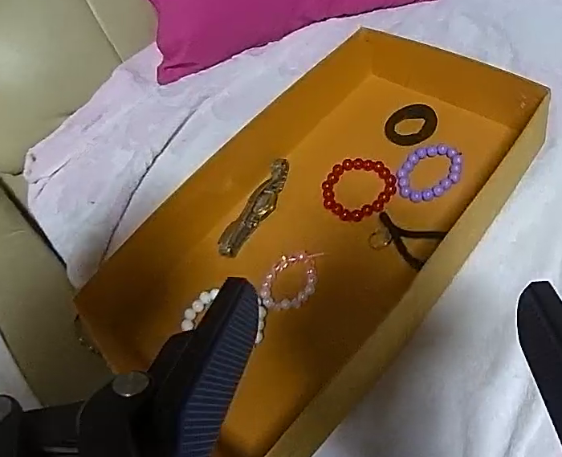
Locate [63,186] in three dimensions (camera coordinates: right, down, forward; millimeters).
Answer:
(-268, -41, 561)

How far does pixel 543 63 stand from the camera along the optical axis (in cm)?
46.4

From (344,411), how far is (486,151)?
0.24 metres

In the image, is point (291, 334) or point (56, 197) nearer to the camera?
point (291, 334)

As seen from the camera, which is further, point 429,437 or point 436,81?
point 436,81

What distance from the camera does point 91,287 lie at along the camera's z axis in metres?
0.37

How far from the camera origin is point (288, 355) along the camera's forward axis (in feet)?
1.13

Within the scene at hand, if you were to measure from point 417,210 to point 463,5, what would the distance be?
377 mm

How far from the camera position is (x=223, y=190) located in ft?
1.40

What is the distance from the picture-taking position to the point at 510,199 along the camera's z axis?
36.5cm

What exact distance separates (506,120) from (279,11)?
322 mm

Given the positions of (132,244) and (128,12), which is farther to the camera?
(128,12)

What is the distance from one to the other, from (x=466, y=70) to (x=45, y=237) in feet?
1.66

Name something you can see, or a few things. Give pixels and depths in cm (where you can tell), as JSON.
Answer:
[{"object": "orange tray", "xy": [527, 143], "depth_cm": 33.7}, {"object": "black ring", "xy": [412, 123]}, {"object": "watch", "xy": [255, 206], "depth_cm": 42.7}, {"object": "black hair tie", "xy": [397, 234]}]

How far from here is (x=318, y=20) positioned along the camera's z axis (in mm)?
596

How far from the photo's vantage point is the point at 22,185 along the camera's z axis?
62.5cm

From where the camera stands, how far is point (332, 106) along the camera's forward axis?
472mm

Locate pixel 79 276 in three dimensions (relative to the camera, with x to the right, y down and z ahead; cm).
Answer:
(-20.7, 5.3, 47.4)
